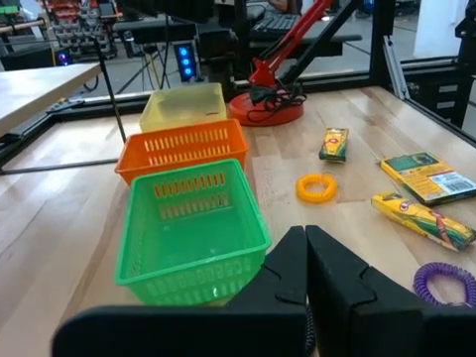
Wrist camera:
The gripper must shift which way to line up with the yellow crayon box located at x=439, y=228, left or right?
That's right.
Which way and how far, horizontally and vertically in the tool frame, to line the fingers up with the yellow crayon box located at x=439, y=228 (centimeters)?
To center the yellow crayon box located at x=439, y=228 on the tool axis, the gripper moves 13.7 centimeters to the right and 8.3 centimeters down.
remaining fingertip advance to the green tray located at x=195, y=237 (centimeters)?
19.8 centimeters or so.
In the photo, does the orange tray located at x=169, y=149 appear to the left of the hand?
Yes
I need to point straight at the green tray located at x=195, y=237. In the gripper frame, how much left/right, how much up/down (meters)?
To line the gripper up with the green tray located at x=195, y=237 in its own frame, it should move 0.095 meters to the left and 0.114 meters down.
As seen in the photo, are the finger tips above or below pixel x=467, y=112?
In the photo, the finger tips are below pixel x=467, y=112.
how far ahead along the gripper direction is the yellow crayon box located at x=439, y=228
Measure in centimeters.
Around 16.2 centimeters forward.
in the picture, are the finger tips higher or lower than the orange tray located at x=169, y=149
In the picture, the finger tips appear lower than the orange tray located at x=169, y=149.
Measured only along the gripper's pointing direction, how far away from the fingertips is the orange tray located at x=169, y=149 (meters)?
Still 0.345 meters.
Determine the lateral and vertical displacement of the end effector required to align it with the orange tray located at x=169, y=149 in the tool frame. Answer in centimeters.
The in-plane displacement from the gripper axis to the orange tray located at x=169, y=149 amounts to 16.3 centimeters to the left and 5.6 centimeters down.
